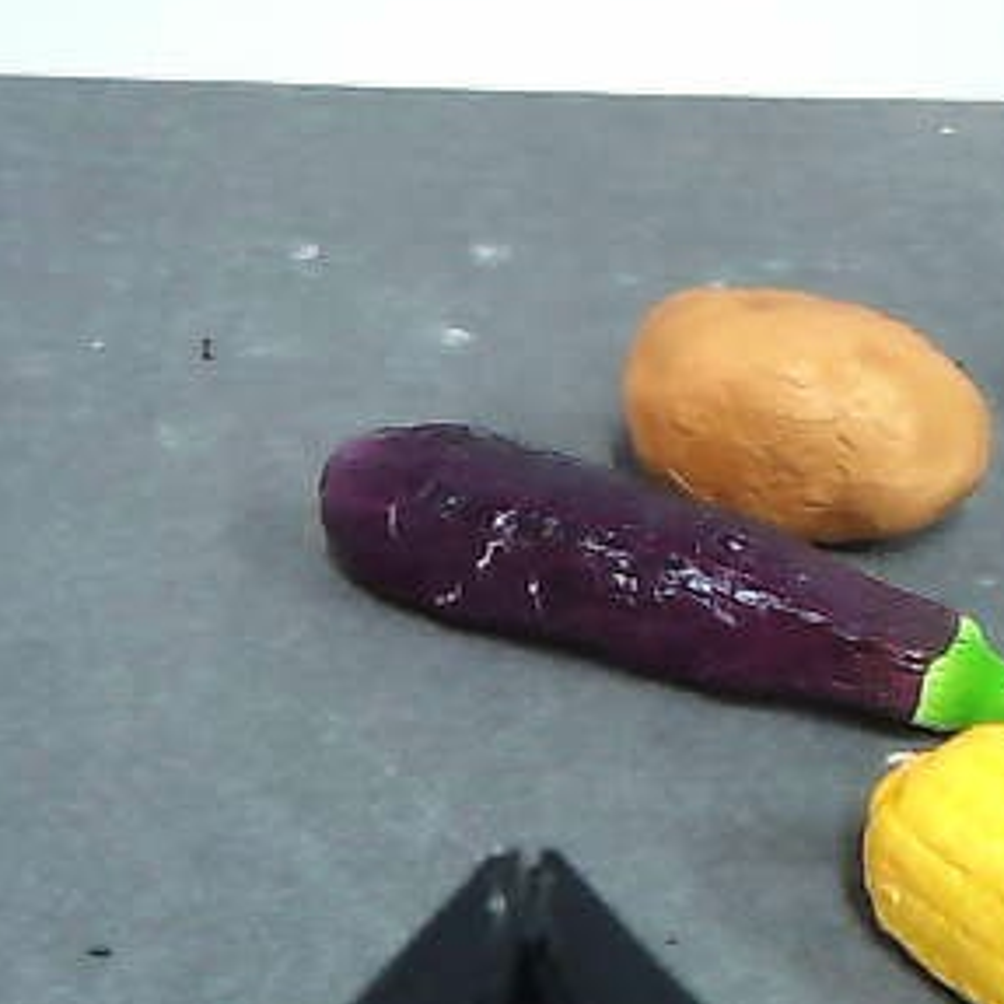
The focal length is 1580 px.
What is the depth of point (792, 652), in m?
0.332
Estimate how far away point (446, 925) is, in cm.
11.5
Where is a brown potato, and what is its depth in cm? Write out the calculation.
Pixel: (813, 414)
Edges: (631, 348), (980, 474)
Size in pixels = √((980 − 631)² + (474 − 348)²) = 371 px
Physical size ≈ 9.1 cm
Depth = focal length × physical size ÷ size in pixels = 1580 × 9.1 ÷ 371 = 38.8 cm
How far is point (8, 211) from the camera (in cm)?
56.4
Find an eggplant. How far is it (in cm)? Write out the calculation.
Pixel: (484, 529)
Edges: (665, 676), (715, 508)
Size in pixels = √((715 − 665)² + (676 − 508)²) = 175 px
Physical size ≈ 3.9 cm
Depth = focal length × physical size ÷ size in pixels = 1580 × 3.9 ÷ 175 = 35.2 cm
